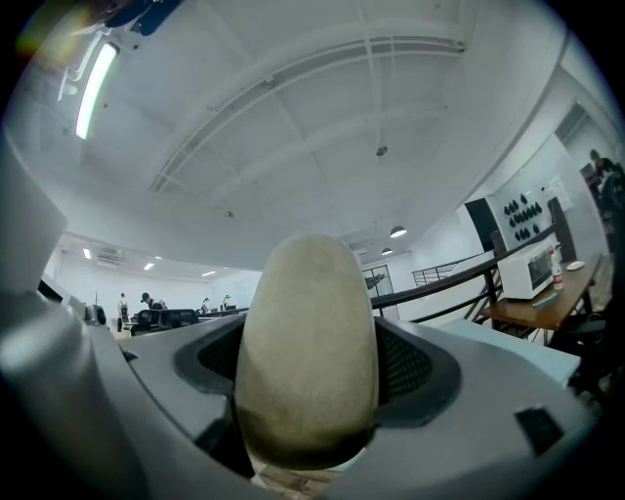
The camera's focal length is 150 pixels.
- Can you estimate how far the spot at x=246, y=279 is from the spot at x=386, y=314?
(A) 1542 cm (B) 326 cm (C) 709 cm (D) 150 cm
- C
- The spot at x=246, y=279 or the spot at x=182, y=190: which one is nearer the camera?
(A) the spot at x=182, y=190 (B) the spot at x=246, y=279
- A
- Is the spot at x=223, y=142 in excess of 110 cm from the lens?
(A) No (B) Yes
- B
